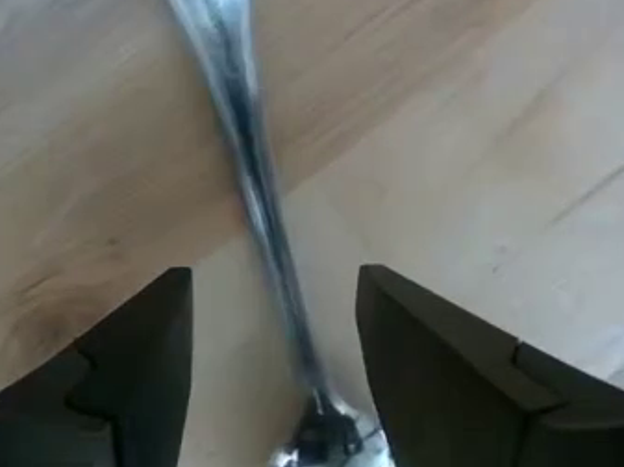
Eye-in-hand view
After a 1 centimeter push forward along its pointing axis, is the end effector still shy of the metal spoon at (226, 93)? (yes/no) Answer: yes
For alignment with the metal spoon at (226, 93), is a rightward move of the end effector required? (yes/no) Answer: no
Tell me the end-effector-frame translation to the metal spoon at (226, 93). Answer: 1.1 cm to the left, 3.2 cm up, 2.3 cm forward
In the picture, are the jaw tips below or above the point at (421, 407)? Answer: above
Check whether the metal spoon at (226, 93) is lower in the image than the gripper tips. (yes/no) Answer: no
